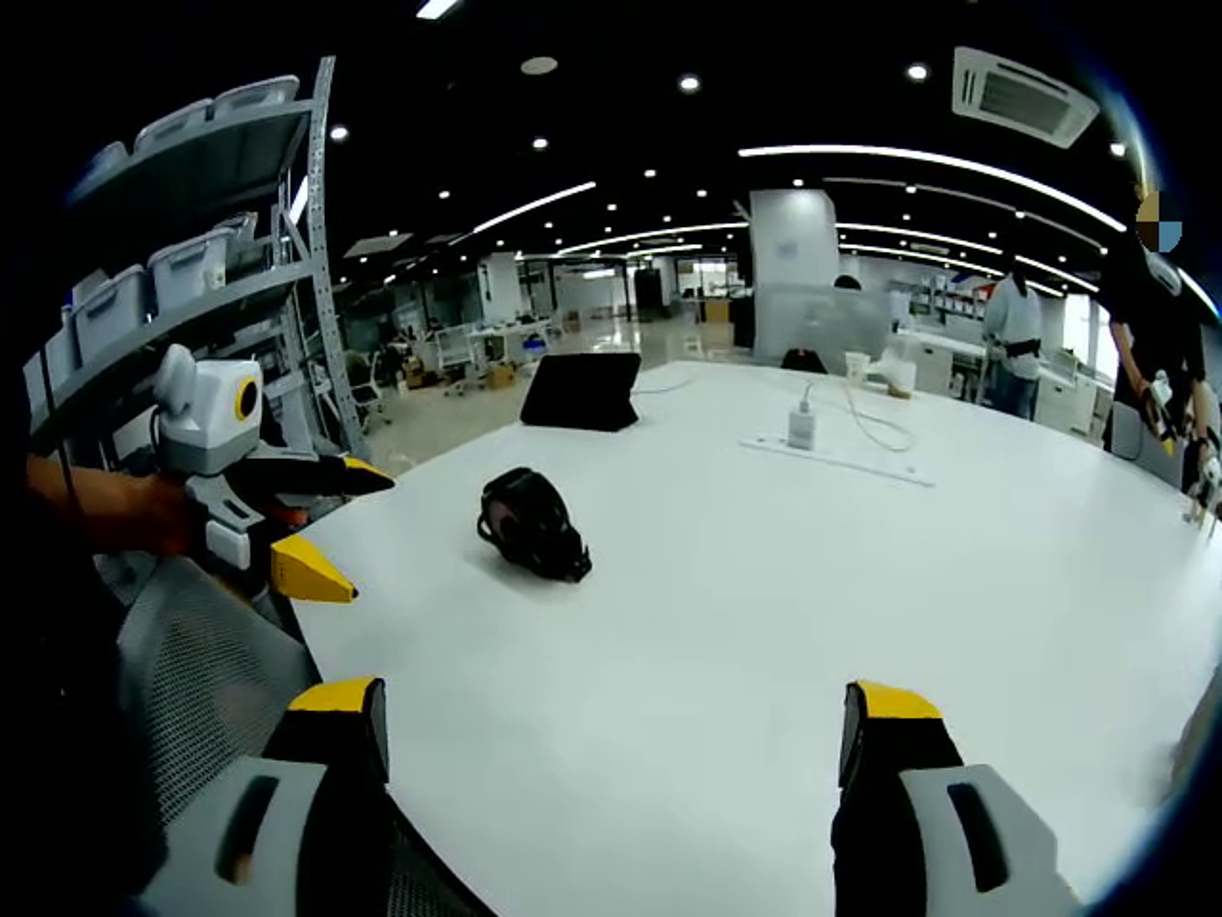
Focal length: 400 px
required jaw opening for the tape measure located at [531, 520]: 115 mm
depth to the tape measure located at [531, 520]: 325 mm
